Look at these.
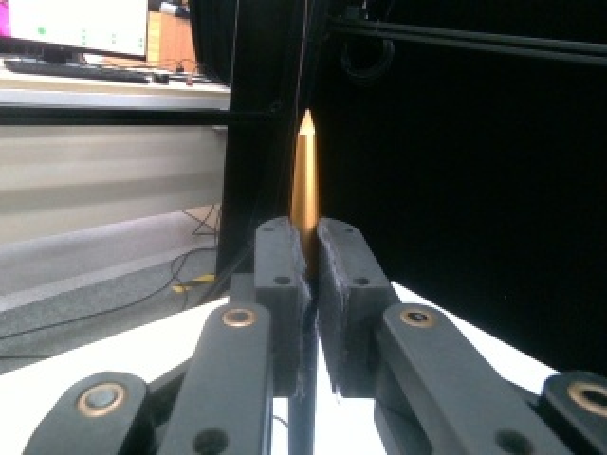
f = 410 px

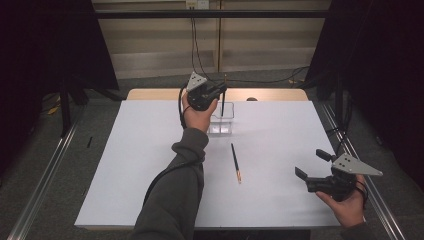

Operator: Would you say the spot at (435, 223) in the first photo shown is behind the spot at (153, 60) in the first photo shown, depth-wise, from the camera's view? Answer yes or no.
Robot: No
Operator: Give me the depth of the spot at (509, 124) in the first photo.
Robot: ~1.00 meters
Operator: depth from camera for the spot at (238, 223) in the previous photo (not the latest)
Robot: ~1.37 meters
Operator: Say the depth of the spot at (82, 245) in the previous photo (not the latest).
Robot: ~1.67 meters
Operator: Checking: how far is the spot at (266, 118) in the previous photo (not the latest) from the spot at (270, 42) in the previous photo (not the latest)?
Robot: ~0.21 meters
